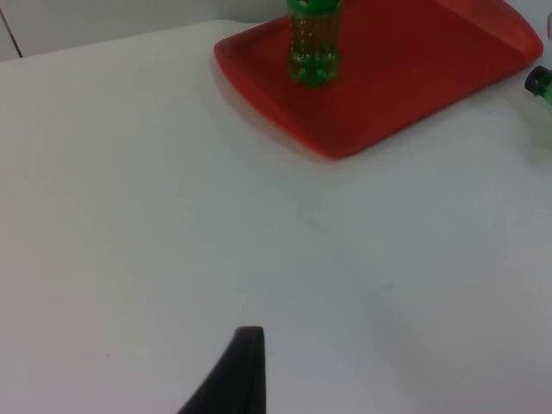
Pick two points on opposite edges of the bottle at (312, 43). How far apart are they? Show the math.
Physical span ≈ 5.2 cm
Endpoints: (291, 43), (336, 43)
Span in the image = 336 − 291 = 45 px
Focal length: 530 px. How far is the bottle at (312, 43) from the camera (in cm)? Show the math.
Depth = focal length × physical span / span in the image = 530 × 5.2 / 45 = 61.2 cm
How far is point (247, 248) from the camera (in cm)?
49.0
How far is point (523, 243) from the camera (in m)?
0.492
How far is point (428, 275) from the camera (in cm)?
47.0
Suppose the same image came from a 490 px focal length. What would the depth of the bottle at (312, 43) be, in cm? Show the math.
Depth = focal length × physical span / span in the image = 490 × 5.2 / 45 = 56.6 cm
